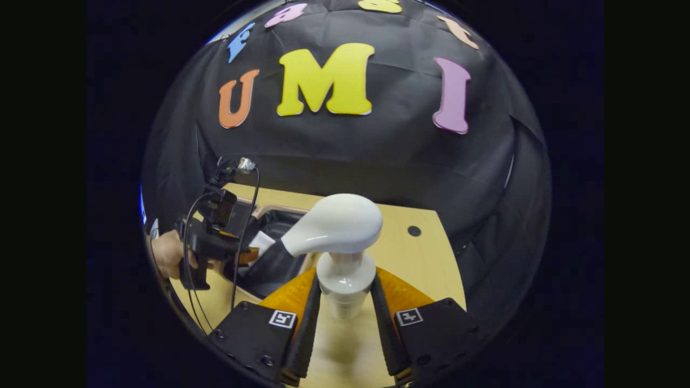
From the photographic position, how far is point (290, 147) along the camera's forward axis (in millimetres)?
659

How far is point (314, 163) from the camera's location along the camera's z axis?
27.51 inches

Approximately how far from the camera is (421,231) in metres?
0.58

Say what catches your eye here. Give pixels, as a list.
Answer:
- white pump bottle (341,242)
- suitcase (277,258)

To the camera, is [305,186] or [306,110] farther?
[305,186]

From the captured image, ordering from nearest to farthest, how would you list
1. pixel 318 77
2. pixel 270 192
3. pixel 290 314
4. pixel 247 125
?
pixel 290 314, pixel 318 77, pixel 247 125, pixel 270 192

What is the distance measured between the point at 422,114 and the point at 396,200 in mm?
426

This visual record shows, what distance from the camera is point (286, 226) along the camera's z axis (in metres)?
0.57

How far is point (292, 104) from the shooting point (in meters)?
0.54

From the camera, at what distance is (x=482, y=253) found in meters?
0.75

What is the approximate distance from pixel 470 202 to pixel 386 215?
0.46 metres

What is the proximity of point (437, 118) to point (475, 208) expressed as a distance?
53.2 centimetres

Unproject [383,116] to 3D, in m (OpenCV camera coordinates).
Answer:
(0.147, -0.376, 0.535)

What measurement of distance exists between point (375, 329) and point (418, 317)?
0.33 m

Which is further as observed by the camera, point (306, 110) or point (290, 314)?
point (306, 110)

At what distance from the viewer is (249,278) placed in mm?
375

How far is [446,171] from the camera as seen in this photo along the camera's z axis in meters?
0.62

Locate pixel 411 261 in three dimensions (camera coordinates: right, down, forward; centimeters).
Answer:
(20.1, 16.7, 46.6)
